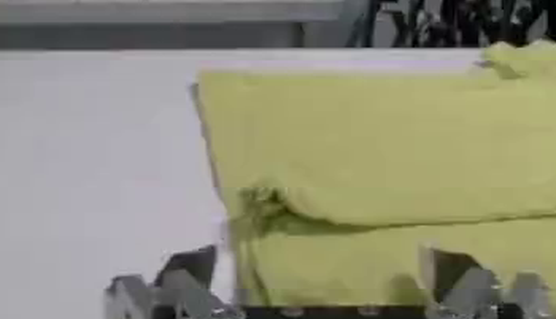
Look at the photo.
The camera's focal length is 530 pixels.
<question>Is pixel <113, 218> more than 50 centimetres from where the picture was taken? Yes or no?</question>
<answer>no</answer>
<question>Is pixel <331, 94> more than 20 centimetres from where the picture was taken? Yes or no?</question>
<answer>yes</answer>
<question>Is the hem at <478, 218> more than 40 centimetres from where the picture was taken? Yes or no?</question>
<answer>no</answer>
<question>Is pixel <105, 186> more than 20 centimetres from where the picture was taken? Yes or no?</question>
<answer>yes</answer>
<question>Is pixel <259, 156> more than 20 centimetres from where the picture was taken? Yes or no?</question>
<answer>yes</answer>
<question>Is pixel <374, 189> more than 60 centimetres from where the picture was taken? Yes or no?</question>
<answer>no</answer>
